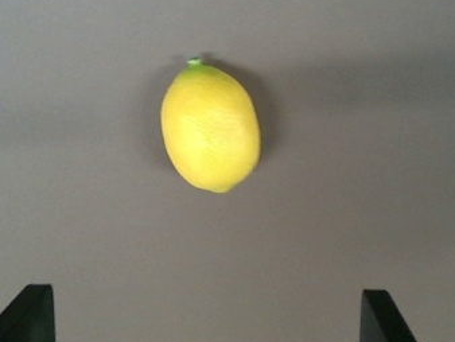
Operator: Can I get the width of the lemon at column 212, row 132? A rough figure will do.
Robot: about 8 cm
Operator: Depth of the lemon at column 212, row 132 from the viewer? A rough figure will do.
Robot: about 33 cm
